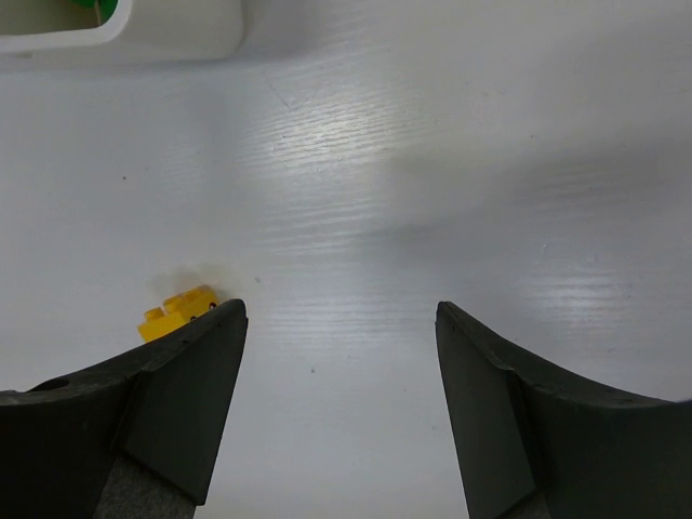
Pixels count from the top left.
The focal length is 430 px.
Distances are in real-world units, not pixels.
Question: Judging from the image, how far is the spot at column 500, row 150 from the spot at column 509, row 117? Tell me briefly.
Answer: Roughly 0.015 m in a straight line.

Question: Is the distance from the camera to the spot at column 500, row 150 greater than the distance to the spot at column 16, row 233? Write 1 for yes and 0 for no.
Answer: 0

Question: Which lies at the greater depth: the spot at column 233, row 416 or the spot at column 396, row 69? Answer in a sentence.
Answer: The spot at column 233, row 416 is farther.

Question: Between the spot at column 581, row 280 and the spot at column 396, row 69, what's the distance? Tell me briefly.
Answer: Just about 0.129 m.

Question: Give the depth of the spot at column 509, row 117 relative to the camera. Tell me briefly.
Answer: Roughly 0.184 m.

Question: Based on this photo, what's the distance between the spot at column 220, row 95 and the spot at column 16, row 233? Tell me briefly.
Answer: Looks like 0.173 m.

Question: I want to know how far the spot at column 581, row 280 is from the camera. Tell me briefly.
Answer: Maybe 0.198 m.

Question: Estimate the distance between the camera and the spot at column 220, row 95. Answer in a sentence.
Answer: It's about 0.211 m away.

